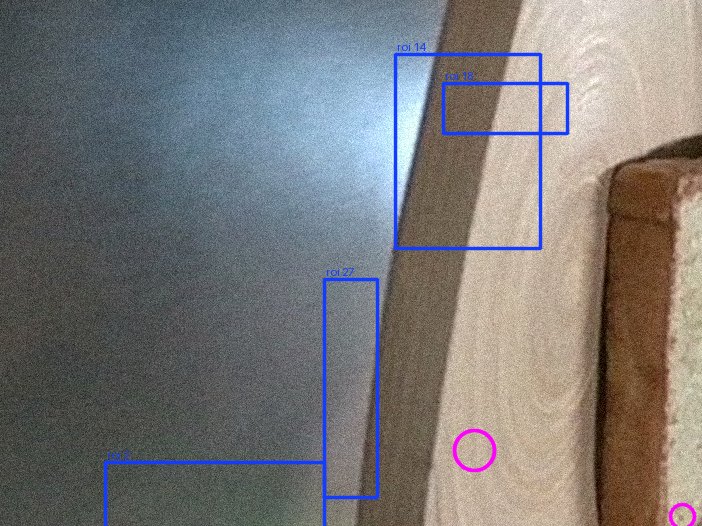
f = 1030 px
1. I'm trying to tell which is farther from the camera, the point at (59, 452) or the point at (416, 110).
the point at (416, 110)
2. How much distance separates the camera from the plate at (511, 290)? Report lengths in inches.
~7.0 inches
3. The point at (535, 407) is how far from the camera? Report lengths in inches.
~7.8 inches
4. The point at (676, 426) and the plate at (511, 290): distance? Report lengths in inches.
~3.0 inches
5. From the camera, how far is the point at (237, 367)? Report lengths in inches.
~10.5 inches
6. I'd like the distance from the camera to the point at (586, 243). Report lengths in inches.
~8.1 inches
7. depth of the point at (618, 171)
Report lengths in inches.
~8.3 inches
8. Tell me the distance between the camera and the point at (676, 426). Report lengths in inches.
~8.9 inches
